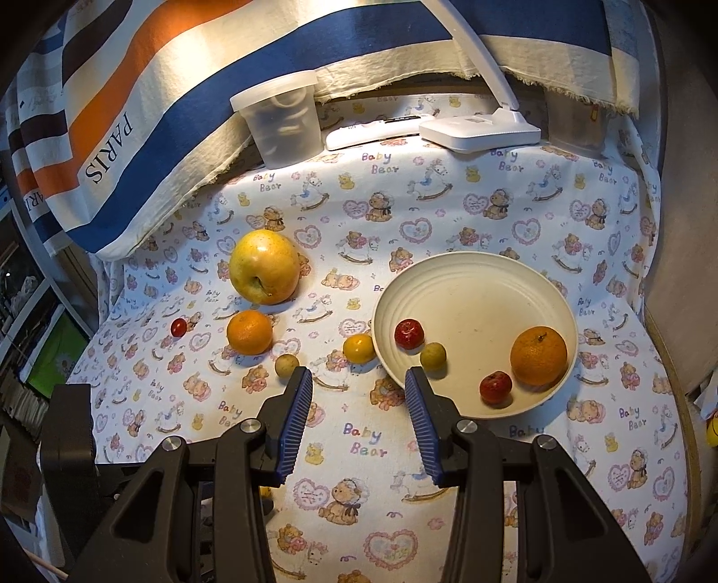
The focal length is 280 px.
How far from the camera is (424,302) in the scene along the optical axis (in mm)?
282

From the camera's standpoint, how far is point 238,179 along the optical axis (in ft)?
0.975

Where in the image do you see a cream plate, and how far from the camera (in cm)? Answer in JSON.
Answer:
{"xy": [476, 287], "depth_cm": 28.0}

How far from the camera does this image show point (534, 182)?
0.744 feet

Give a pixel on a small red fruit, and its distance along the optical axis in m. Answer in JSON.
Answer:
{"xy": [178, 327], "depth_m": 0.318}

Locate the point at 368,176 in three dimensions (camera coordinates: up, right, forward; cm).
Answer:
(13.0, 1.0, 26.4)

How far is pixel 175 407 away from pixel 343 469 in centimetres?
20.2

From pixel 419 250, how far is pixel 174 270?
40.6 centimetres

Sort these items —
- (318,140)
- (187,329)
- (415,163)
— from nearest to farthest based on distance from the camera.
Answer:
(415,163) → (318,140) → (187,329)

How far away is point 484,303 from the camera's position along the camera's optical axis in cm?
26.3

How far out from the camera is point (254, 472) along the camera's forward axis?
63 mm

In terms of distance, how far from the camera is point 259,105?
0.223 meters

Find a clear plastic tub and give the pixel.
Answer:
[282, 119]

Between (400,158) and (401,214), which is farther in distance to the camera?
(401,214)

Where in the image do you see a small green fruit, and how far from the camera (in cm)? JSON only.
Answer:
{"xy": [433, 355], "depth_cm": 21.3}

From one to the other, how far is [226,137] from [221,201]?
0.085 meters

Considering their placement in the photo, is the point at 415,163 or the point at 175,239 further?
the point at 175,239

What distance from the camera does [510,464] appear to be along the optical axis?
0.061 m

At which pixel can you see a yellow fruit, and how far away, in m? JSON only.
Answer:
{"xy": [358, 349], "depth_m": 0.236}

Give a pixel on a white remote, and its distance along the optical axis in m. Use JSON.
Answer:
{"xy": [377, 130], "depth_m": 0.275}

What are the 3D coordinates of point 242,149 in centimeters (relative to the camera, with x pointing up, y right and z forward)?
(19.4, -14.7, 28.6)

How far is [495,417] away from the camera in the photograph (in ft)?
0.523

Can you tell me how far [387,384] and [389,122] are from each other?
0.287m
